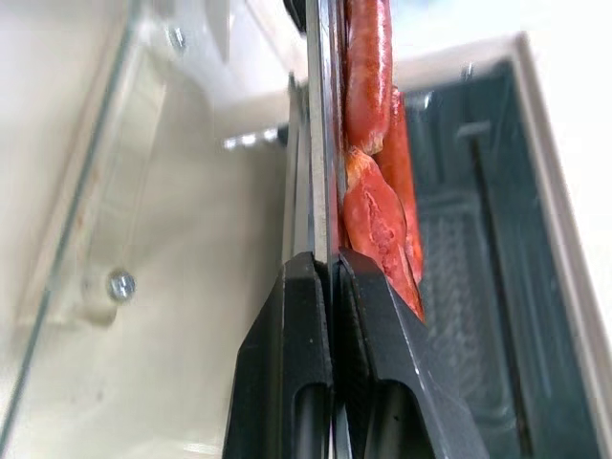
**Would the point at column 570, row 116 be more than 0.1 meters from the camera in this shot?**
yes

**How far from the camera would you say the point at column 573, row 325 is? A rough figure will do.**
0.18 meters

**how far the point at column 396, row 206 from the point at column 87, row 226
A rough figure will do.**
0.12 meters

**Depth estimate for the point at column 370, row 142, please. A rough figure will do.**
0.12 meters

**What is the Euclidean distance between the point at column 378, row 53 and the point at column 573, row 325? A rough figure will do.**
0.16 meters

